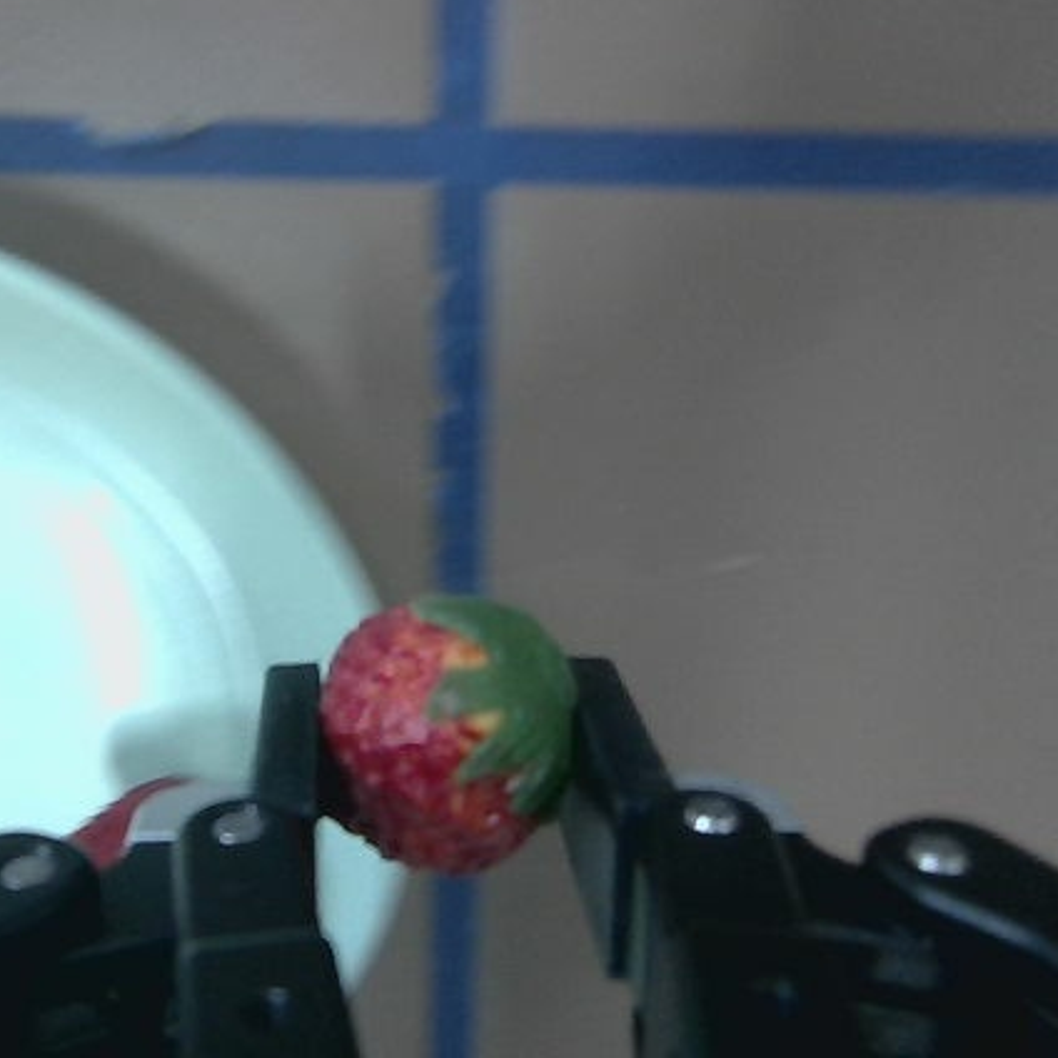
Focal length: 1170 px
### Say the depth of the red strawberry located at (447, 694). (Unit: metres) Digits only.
0.124

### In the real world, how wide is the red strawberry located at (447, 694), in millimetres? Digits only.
27

